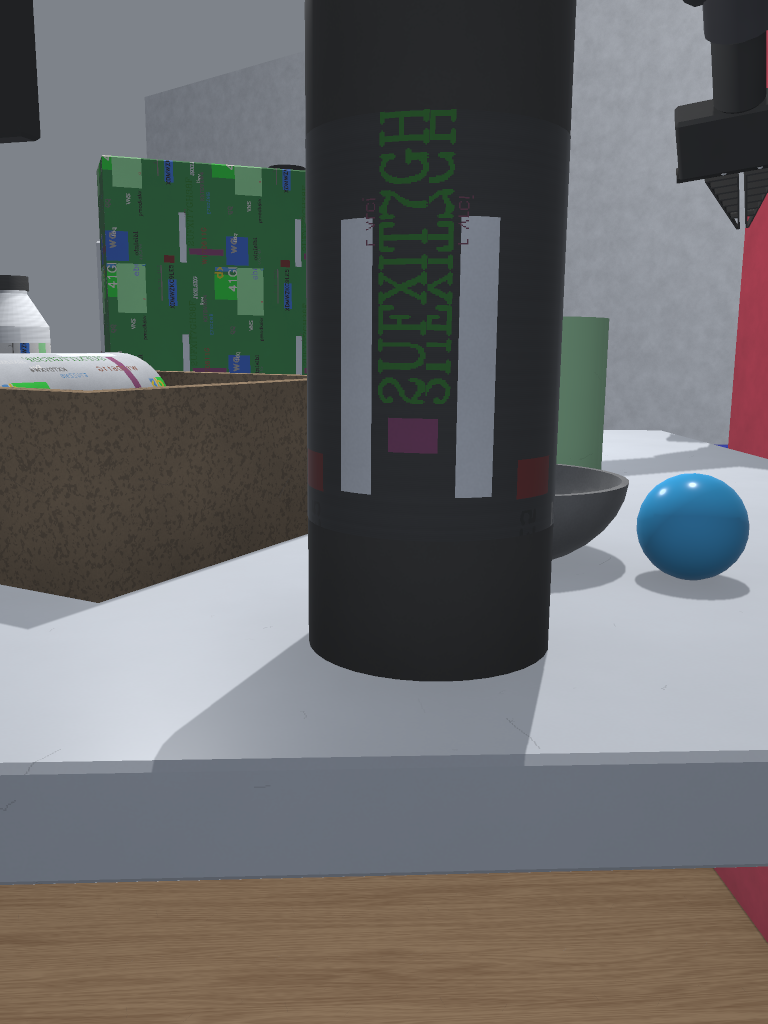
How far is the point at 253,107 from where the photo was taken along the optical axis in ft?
16.25

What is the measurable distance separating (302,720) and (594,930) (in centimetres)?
159.8

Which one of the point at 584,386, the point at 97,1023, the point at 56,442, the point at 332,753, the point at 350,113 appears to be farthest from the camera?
the point at 97,1023

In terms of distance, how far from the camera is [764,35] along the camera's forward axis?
80.6cm

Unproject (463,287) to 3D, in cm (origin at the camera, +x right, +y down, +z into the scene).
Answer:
(2.0, -5.8, 23.3)

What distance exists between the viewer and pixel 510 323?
0.784 ft

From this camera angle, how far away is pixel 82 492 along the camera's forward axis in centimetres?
32.0

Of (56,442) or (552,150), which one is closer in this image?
(552,150)

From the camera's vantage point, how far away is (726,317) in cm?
343.5

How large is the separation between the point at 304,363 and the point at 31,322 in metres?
0.33

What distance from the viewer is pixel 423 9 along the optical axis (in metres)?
0.22

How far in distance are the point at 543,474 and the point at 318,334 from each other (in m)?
0.07

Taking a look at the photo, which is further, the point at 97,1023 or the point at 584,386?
the point at 97,1023

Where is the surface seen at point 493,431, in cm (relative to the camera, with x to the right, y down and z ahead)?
(2.9, -2.2, 24.2)

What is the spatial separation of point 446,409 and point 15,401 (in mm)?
176

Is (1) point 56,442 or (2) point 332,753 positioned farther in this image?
(1) point 56,442

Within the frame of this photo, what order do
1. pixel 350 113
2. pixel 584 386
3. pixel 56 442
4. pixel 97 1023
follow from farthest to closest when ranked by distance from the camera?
pixel 97 1023 > pixel 584 386 > pixel 56 442 > pixel 350 113

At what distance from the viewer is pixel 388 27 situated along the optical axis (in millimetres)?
224

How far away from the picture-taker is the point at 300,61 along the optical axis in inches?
184.36

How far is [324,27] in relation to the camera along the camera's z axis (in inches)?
9.30

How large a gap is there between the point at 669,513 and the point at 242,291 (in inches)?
15.17

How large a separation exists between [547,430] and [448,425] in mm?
34

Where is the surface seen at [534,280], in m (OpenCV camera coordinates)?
(0.040, -0.062, 0.242)
